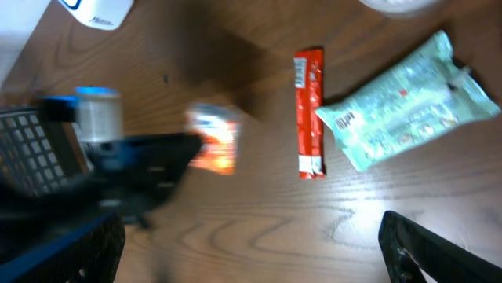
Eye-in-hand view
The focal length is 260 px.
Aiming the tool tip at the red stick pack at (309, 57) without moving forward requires 0.07 m to the right and 0.04 m up.
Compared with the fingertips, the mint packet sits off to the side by 0.15 m to the right.
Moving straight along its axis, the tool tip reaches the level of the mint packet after 0.15 m.
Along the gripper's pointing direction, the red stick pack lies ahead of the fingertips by 0.22 m.
